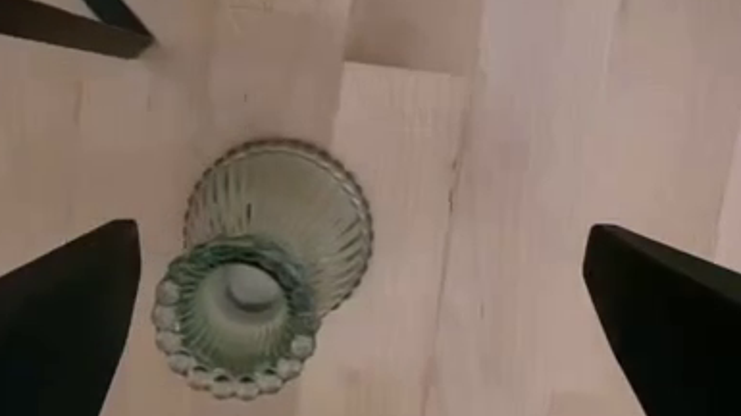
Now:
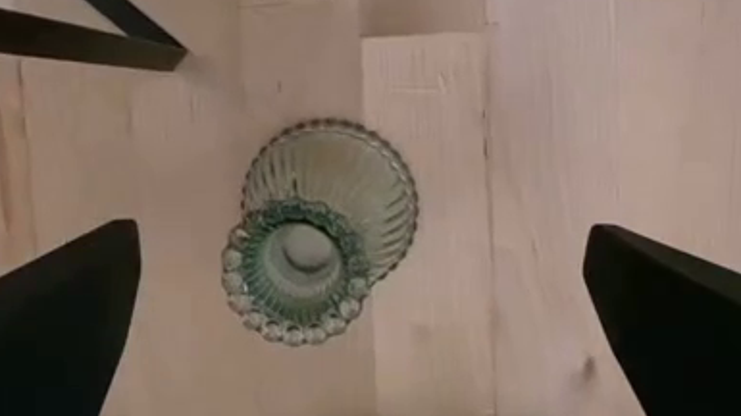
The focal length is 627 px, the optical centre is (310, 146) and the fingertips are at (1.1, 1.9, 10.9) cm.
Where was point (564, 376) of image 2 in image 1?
out of view
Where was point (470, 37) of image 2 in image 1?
[455, 81]
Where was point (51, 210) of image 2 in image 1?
out of view
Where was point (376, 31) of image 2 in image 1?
[360, 57]
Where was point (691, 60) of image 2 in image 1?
[672, 144]
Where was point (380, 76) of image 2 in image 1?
[356, 104]
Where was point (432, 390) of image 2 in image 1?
out of view
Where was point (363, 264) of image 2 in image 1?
[312, 321]
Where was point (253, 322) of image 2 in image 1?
[179, 365]
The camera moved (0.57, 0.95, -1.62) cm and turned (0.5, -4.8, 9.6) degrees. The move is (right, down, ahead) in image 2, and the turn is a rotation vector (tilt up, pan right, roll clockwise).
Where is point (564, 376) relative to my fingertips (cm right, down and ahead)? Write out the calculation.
Same point in image 1: out of view, so can't triangulate
Depth ≈ 24.1 cm
Right of the camera = (x − centre x) × depth ÷ focal length = (564 − 310) × 24.1 ÷ 627 = 9.8 cm
Down from the camera = (y − centre y) × depth ÷ focal length = (376 − 146) × 24.1 ÷ 627 = 8.8 cm
From the fingertips = (right, down, depth) − fingertips = (9.8, 8.8, 24.1) − (1.1, 1.9, 10.9) = (8.7, 6.9, 13.2) cm
Between the fingers? no
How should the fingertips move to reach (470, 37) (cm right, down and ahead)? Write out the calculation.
Same point in image 1: (455, 81)
Lens distortion: small
Without the rotation = (455, 81) rotated by (-0.5, 4.8, -9.6) degrees = (498, 57)
Parallax in x = 498 − 470 = 28 px
Pixels from centre = 498 − 310 = 188 px
Depth = (focal length × move right − pixels from centre × move ahead) ÷ parallax = (627 × 0.57 − 188 × (-1.62)) ÷ 28 = (357.39 − (-304.56)) ÷ 28 = 661.95 ÷ 28 = 23.6 cm
Right of the camera = (x − centre x) × depth ÷ focal length = (470 − 310) × 23.6 ÷ 627 = 6.0 cm
Down from the camera = (y − centre y) × depth ÷ focal length = (37 − 146) × 23.6 ÷ 627 = -4.1 cm
From the fingertips = (right, down, depth) − fingertips = (6.0, -4.1, 23.6) − (1.1, 1.9, 10.9) = (4.9, -6.0, 12.7) cm
Between the fingers? no
